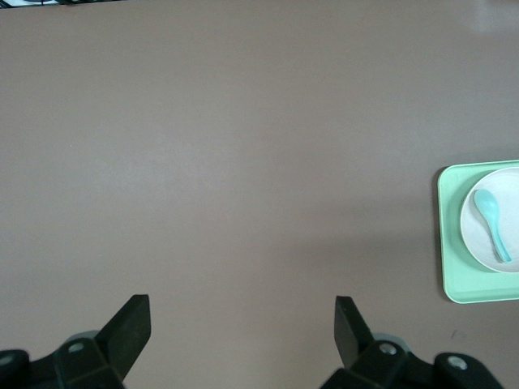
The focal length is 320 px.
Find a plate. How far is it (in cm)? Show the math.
Pixel: (478, 236)
Edges: (489, 173), (489, 268)
Apparent size = 268 - 173 = 95 px
Actual size ~ 17.8 cm
Depth = focal length * actual size / apparent size = 320 * 17.8 / 95 = 60.0 cm
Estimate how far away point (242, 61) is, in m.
0.588
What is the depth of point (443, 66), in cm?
59.0
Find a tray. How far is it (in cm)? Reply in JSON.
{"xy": [452, 244], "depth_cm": 59.5}
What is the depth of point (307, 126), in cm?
59.2
